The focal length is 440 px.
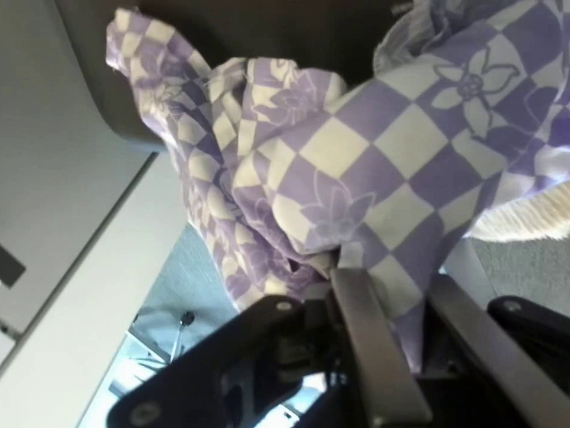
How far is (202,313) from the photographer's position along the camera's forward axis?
2394 millimetres

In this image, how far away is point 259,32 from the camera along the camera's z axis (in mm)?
277

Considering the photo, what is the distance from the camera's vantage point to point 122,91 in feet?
1.14

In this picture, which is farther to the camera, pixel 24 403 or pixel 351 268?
pixel 24 403

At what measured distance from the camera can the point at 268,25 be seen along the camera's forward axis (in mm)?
273

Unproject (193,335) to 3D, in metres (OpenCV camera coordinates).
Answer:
(-0.553, 0.733, 2.627)

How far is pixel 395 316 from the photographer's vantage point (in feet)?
0.41

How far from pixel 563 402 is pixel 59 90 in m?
0.42

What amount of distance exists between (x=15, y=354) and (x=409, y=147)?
401 mm

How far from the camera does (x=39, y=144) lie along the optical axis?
385mm

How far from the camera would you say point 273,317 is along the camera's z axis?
11.3 cm

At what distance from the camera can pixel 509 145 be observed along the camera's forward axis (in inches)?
5.03

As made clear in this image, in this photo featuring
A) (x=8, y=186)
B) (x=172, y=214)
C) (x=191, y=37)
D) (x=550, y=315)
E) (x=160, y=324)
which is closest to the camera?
(x=550, y=315)

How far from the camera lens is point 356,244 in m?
0.13

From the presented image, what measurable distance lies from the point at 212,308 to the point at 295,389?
227.7cm

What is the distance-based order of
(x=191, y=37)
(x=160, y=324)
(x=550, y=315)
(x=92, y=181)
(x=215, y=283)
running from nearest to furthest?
(x=550, y=315) → (x=191, y=37) → (x=92, y=181) → (x=215, y=283) → (x=160, y=324)

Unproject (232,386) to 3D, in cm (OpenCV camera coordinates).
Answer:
(-1.1, 3.7, 9.2)

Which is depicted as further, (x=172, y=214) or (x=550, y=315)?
(x=172, y=214)

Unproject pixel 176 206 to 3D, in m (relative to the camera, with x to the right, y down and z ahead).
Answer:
(-0.143, -0.010, 0.575)

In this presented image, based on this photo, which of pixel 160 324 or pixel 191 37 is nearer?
pixel 191 37

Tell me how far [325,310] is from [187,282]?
2138 millimetres

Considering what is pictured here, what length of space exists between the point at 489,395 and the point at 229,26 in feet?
0.86

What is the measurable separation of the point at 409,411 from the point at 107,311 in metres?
0.46
